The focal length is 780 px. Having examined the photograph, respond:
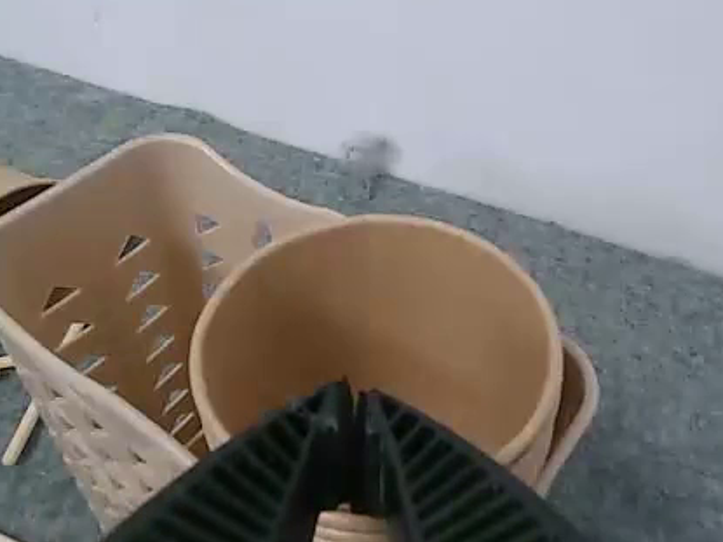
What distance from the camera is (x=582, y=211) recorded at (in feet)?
1.555

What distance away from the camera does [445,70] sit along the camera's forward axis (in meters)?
0.455

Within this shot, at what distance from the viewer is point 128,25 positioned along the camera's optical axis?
1.709 ft

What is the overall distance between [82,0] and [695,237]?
1.358 ft

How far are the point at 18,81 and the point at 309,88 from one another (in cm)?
21.0

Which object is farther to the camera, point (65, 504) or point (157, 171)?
point (65, 504)

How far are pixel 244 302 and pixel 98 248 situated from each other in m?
0.092

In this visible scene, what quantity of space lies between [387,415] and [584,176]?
0.372 meters

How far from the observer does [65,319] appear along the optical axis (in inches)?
10.34

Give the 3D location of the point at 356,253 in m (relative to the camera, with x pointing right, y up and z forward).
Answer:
(-0.001, 0.005, 0.208)

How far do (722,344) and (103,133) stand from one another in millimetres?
392

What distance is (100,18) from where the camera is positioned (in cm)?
52.6

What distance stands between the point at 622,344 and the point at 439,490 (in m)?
0.315

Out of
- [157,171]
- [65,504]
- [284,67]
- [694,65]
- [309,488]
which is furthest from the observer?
[284,67]

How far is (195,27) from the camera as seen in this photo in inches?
19.75

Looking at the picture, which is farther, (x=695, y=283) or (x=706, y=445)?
(x=695, y=283)

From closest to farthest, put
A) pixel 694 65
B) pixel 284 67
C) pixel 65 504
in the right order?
pixel 65 504, pixel 694 65, pixel 284 67

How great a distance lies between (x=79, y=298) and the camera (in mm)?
264

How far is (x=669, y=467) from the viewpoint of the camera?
342 millimetres

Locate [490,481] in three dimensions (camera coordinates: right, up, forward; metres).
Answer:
(0.016, -0.026, 0.099)

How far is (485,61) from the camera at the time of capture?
44.2cm

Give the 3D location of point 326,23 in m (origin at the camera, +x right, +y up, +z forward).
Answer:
(-0.021, 0.147, 0.465)

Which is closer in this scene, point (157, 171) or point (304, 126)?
point (157, 171)
